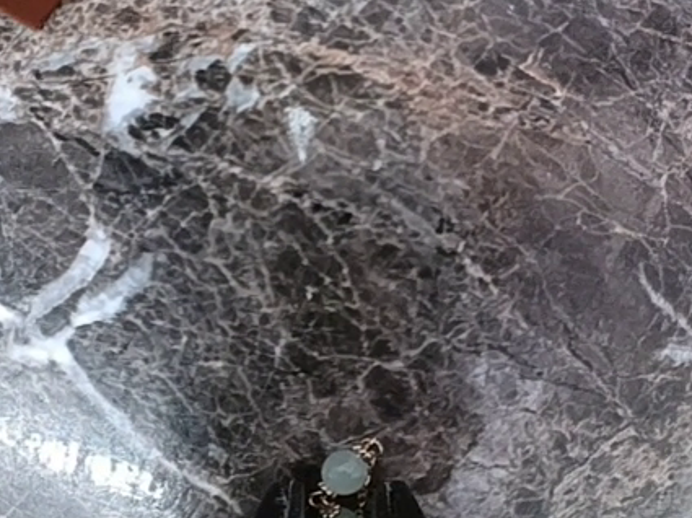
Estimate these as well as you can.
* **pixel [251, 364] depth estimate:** 9.5cm
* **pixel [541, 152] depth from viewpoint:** 9.4cm
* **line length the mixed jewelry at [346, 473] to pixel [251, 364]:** 2.6cm
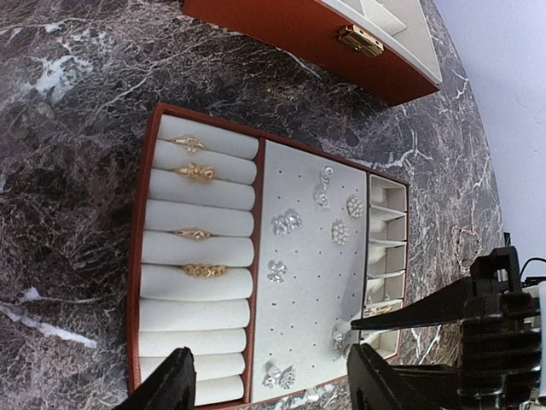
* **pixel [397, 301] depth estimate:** 21.9cm
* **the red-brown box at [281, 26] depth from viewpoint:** 17.4cm
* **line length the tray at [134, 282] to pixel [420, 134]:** 33.0cm
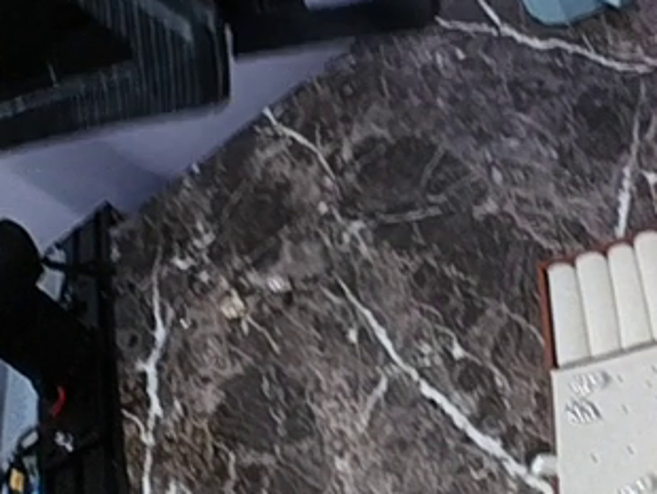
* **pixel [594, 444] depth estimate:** 26.6cm
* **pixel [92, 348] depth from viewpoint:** 54.0cm
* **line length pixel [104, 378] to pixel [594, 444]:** 36.9cm
